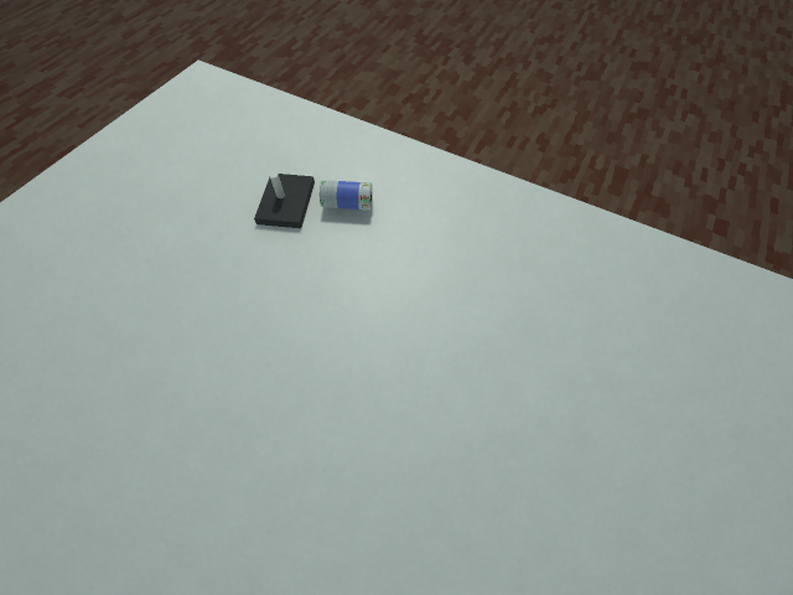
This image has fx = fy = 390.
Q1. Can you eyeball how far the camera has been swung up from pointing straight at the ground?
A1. approx. 29 degrees

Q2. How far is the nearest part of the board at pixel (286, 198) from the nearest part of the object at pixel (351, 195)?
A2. approx. 1.9 centimeters

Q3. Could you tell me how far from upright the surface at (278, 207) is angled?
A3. approx. 90 degrees

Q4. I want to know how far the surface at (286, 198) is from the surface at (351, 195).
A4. approx. 8.5 centimeters

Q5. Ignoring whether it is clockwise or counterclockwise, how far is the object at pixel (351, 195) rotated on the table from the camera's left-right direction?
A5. approx. 4 degrees

